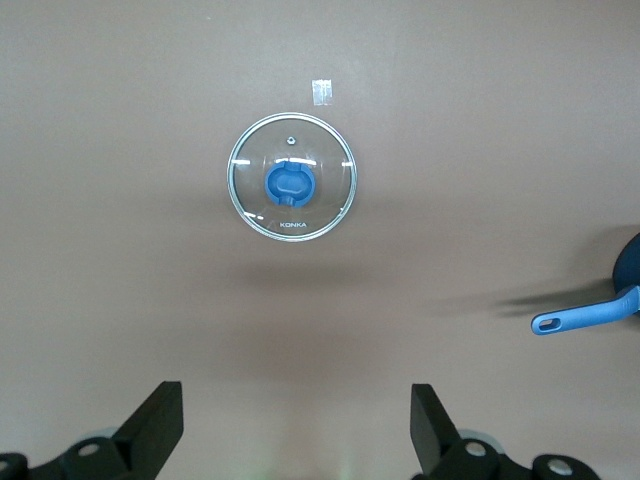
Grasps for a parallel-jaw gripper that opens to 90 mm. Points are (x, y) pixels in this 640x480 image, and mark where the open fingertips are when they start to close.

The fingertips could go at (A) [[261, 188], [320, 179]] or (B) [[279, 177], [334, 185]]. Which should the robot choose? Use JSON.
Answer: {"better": "A", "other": "finger_hits_object"}

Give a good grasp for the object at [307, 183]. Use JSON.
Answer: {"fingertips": [[260, 172], [320, 192]]}

